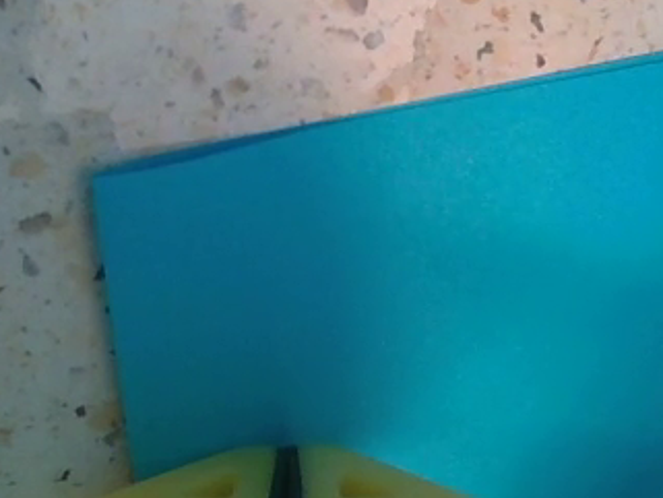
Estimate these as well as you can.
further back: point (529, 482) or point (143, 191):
point (529, 482)
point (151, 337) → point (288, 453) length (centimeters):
1.9
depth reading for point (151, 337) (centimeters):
8.1
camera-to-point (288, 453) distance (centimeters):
8.6
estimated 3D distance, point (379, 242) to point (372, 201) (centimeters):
0.5
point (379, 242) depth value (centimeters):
9.1
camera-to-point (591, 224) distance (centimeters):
10.7
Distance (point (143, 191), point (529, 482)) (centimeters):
7.3
